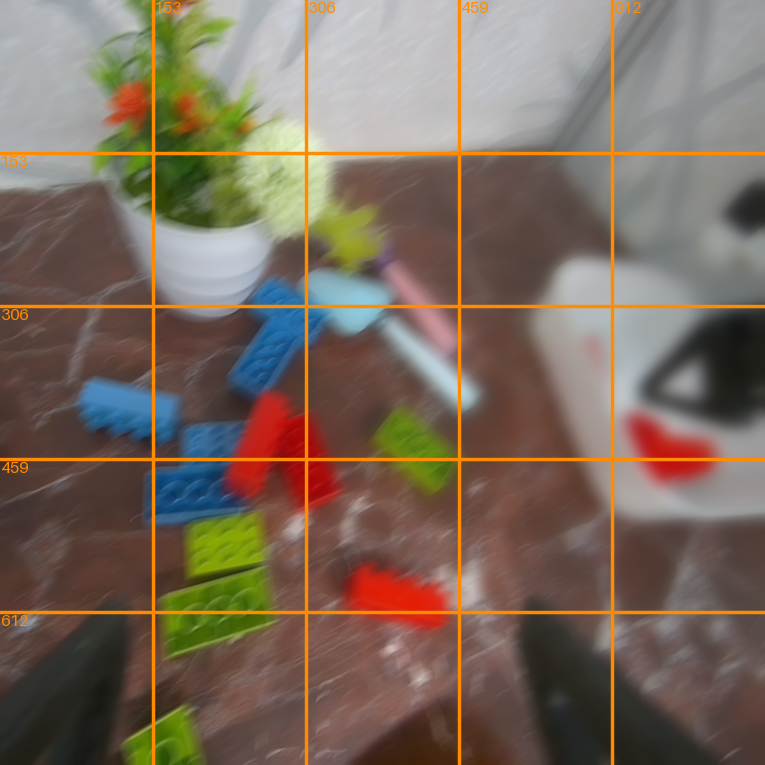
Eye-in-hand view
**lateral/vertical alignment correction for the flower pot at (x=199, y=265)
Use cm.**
left by 8.4 centimeters; up by 1.9 centimeters

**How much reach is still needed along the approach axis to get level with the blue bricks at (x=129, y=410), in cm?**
20.0 centimeters

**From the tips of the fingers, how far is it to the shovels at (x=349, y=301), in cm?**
32.7 centimeters

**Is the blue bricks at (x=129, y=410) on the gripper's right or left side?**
left

